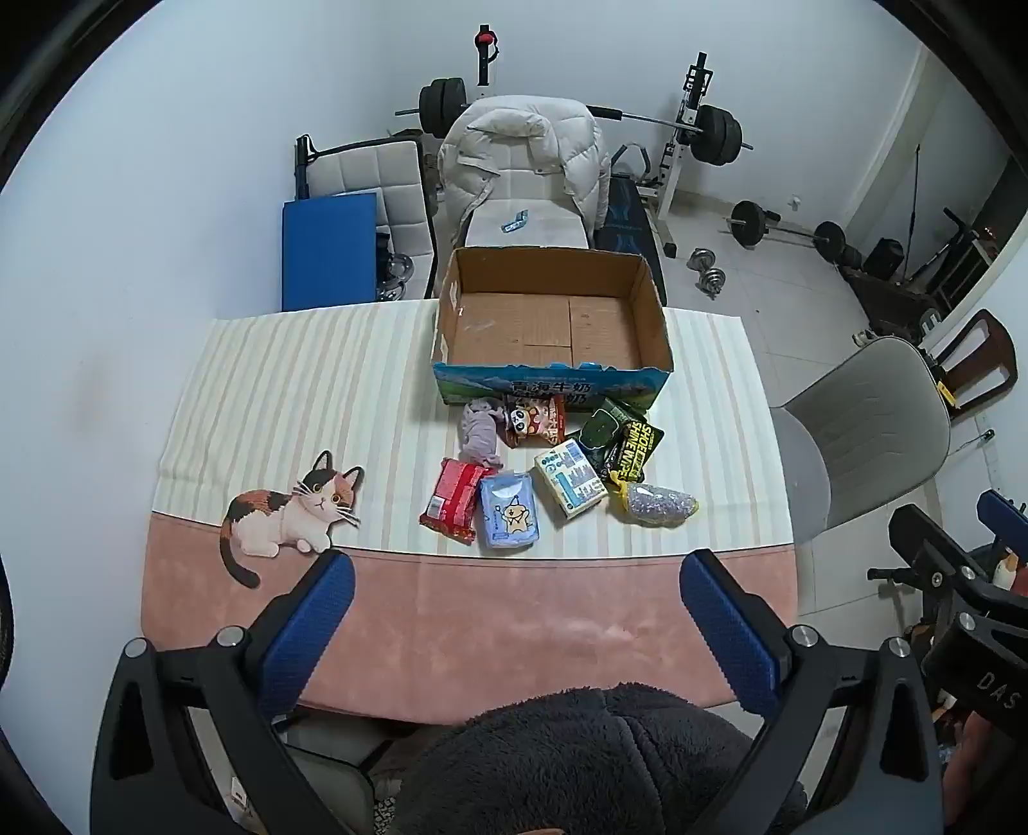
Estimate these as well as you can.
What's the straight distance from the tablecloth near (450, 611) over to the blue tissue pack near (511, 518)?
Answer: 15.5 centimeters.
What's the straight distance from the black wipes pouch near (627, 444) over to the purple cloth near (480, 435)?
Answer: 21.4 centimeters.
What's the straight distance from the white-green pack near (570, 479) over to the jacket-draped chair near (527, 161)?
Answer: 123.7 centimeters.
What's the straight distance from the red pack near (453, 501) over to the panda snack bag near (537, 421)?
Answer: 16.5 centimeters.
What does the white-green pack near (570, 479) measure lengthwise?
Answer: 9.5 centimeters.
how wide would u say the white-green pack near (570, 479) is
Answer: 6.4 centimeters.
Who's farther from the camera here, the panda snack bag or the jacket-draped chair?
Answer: The jacket-draped chair.
